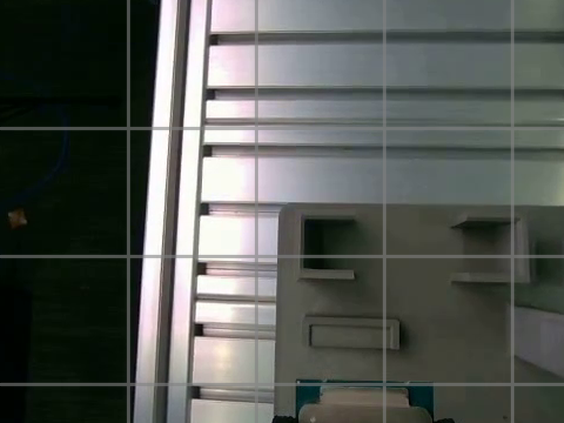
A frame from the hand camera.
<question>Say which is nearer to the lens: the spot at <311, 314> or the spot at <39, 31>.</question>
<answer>the spot at <311, 314></answer>
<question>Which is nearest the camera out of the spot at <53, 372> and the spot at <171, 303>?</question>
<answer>the spot at <171, 303></answer>
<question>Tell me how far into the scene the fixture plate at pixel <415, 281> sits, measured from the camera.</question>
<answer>about 285 millimetres</answer>
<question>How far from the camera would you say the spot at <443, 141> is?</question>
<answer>about 299 millimetres</answer>
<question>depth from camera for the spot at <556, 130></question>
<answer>about 291 millimetres</answer>
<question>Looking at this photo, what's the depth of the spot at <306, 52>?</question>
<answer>about 317 millimetres</answer>
